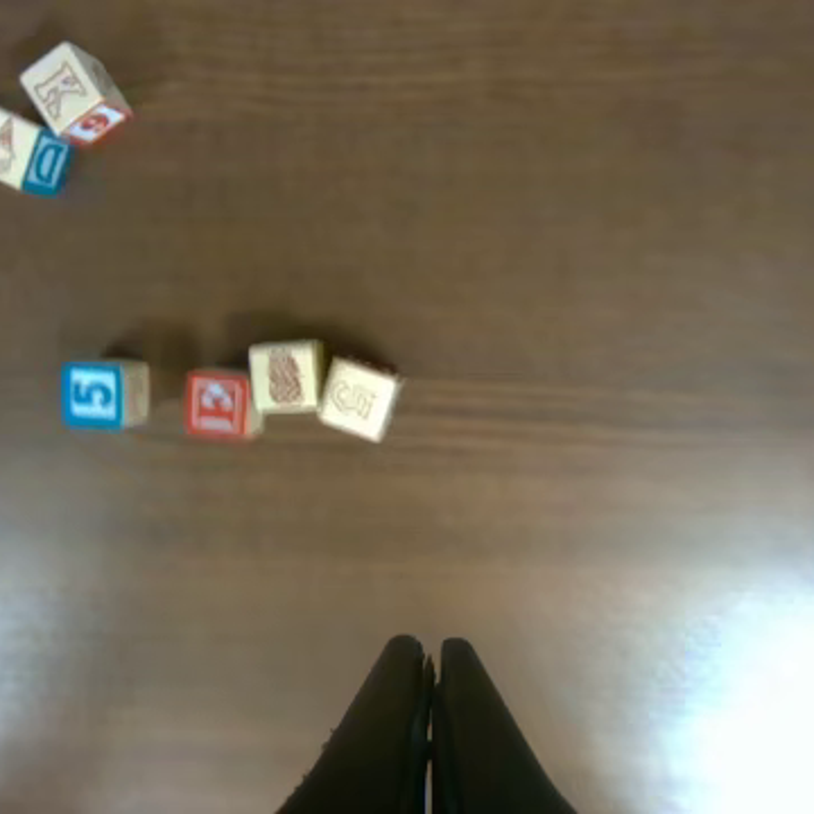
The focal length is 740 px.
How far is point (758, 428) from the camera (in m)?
0.363
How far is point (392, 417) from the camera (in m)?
0.374
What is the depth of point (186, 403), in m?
0.350
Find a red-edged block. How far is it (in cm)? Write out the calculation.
Pixel: (222, 417)
Endpoints: (186, 404), (252, 404)
Apparent span = 252 - 186 = 66 px
True span ~ 3.2 cm
Distance = focal length * true span / apparent span = 740 * 3.2 / 66 = 35.9 cm
